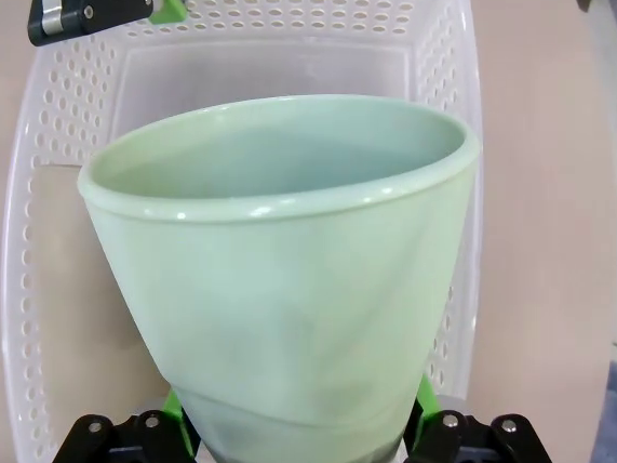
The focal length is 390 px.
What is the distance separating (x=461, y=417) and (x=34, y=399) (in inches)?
8.11

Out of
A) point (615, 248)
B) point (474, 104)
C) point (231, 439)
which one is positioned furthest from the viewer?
point (615, 248)

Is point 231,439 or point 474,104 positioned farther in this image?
point 474,104

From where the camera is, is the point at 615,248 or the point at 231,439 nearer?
the point at 231,439

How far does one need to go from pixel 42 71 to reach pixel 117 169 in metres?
0.13

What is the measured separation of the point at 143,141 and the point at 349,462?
4.04 inches

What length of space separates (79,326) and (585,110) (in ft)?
1.23

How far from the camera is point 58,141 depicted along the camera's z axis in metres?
0.18

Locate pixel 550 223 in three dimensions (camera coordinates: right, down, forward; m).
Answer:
(0.153, -0.007, 0.215)

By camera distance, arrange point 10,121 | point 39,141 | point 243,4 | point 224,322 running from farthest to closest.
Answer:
point 10,121 > point 243,4 > point 39,141 > point 224,322

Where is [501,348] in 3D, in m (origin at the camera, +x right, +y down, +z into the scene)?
(0.117, 0.069, 0.209)

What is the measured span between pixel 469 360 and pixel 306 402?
87 millimetres

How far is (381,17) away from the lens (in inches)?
7.76

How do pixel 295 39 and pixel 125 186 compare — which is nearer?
pixel 125 186

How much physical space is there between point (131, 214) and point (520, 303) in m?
0.22

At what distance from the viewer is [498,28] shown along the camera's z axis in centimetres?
23.0

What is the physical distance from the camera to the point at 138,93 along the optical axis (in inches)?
9.16

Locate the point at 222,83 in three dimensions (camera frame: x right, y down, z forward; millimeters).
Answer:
(-54, -93, 231)

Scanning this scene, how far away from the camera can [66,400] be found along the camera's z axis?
0.701ft

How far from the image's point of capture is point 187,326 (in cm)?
6.6

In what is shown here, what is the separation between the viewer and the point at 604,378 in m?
0.20

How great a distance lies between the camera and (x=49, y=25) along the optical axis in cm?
10.2

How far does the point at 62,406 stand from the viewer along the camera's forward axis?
0.699 ft
